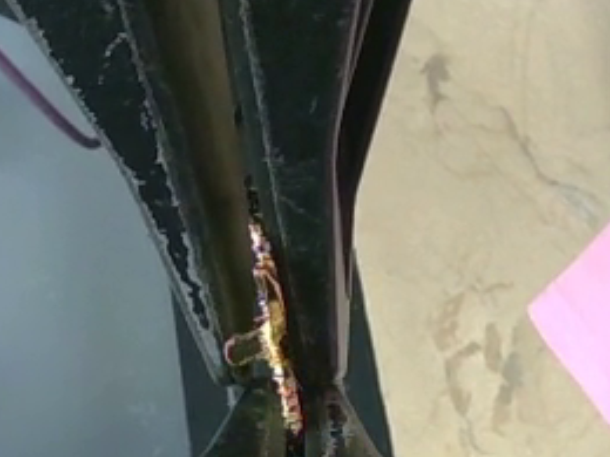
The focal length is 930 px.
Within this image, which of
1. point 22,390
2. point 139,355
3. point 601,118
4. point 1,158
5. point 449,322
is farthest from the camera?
point 1,158

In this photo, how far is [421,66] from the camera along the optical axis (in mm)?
409

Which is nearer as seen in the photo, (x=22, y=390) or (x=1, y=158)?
(x=22, y=390)

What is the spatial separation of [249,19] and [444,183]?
294 millimetres

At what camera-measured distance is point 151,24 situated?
10.8cm

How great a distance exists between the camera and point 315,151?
0.11 m

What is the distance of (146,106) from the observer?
4.31 inches

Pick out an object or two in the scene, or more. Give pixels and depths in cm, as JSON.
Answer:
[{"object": "brooch", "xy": [270, 326], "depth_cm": 12.4}]

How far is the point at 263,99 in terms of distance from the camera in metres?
0.11

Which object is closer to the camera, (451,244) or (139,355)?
(451,244)

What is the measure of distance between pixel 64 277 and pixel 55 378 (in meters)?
0.07

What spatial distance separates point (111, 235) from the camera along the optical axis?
61.9 centimetres

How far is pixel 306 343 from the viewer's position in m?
0.13

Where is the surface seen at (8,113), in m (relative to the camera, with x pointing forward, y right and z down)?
(0.793, -0.253, -0.097)

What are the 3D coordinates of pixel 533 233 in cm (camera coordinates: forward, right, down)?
(35.0, 8.6, 0.2)

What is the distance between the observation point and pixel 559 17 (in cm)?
35.0

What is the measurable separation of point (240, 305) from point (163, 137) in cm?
2.8

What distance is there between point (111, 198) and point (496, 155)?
327mm
